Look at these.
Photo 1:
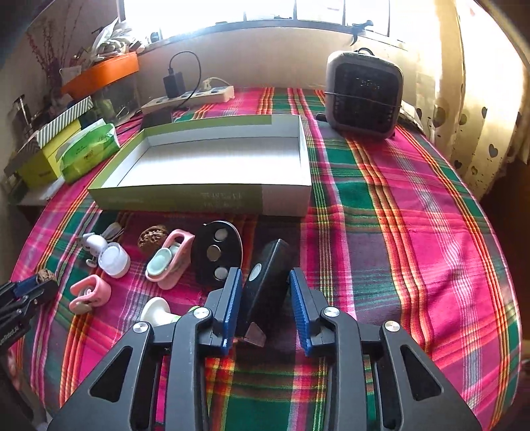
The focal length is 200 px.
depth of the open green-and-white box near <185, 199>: 16.7 cm
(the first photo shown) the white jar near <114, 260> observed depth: 13.2 cm
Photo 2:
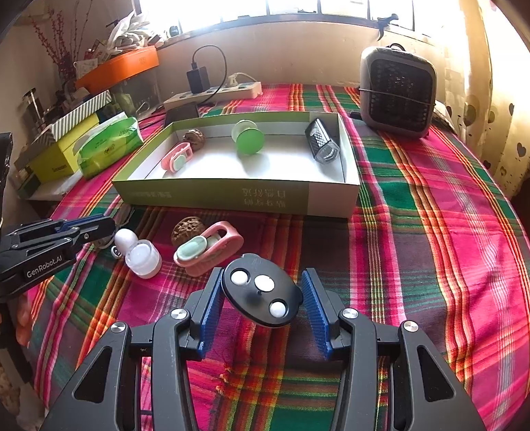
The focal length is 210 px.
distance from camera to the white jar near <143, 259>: 13.7 cm
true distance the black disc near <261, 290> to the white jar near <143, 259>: 9.6 cm
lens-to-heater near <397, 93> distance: 21.4 cm
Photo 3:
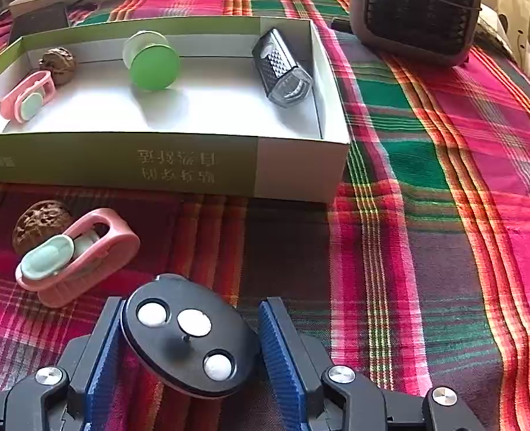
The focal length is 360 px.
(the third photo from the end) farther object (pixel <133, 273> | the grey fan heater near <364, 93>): The grey fan heater near <364, 93>
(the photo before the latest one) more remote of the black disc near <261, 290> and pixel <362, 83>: Pixel <362, 83>
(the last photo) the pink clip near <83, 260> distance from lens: 11.7 cm
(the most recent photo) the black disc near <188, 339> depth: 10.0 cm
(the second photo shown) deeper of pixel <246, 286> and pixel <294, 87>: Pixel <294, 87>
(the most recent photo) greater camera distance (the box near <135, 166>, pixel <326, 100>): Pixel <326, 100>
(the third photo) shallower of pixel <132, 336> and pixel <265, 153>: Pixel <132, 336>
